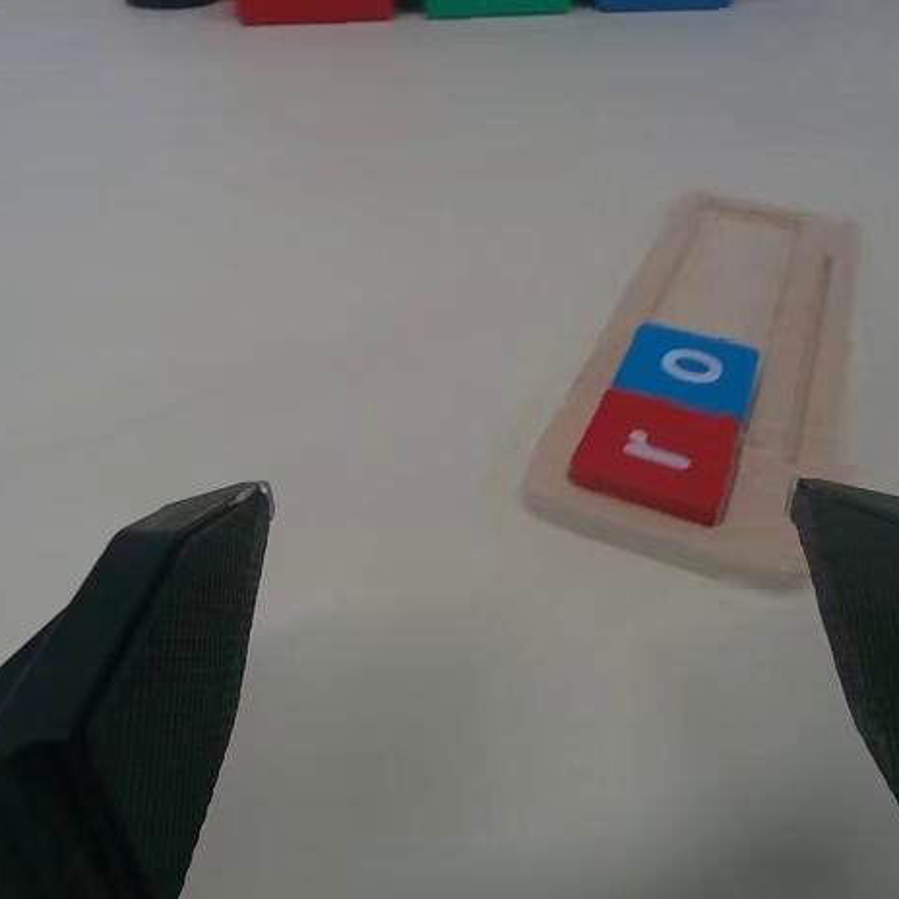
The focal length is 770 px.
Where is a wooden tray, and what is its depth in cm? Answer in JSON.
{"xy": [752, 274], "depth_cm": 25.3}
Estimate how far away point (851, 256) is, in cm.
26.6
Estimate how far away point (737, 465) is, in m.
0.177
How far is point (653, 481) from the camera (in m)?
0.161
